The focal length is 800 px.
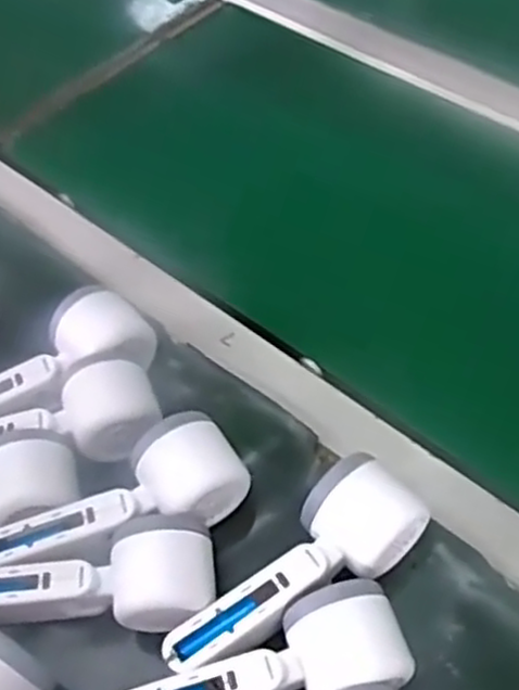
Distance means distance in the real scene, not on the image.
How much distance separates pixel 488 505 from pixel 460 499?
0.056 ft

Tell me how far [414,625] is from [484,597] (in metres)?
0.04

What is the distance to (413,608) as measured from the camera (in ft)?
1.48

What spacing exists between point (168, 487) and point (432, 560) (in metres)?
0.17

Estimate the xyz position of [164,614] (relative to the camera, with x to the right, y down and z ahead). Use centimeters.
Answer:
(-5.3, 15.0, 42.3)

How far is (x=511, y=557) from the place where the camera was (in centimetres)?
46.9

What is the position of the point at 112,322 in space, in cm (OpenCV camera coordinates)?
(-10.1, -1.3, 54.9)

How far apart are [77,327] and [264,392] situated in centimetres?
13.5

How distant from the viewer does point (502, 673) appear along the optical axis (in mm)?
422

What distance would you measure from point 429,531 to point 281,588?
0.11 m

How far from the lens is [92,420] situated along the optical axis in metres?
0.51

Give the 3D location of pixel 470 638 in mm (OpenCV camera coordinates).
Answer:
(121, 168, 438)

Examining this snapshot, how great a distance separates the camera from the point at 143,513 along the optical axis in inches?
18.11

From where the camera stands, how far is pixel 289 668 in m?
0.40

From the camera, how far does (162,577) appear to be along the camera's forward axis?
43.0 centimetres

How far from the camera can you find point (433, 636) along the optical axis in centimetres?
44.1

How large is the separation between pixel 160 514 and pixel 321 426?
0.13m

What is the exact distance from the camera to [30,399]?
52.9 cm
